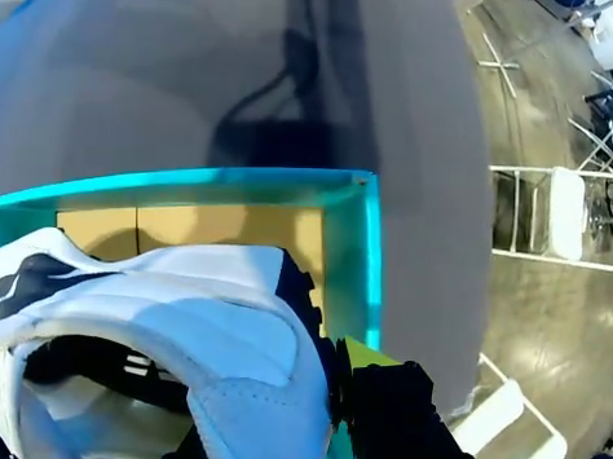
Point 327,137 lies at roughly 29.2 cm from the camera.
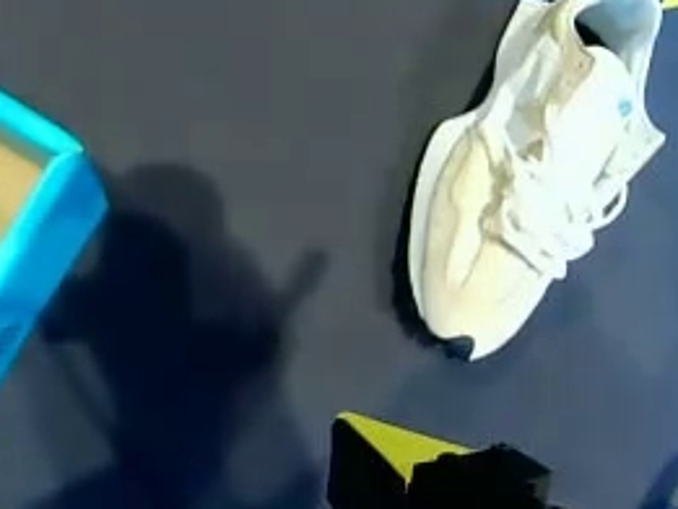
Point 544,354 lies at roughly 40.7 cm from the camera.
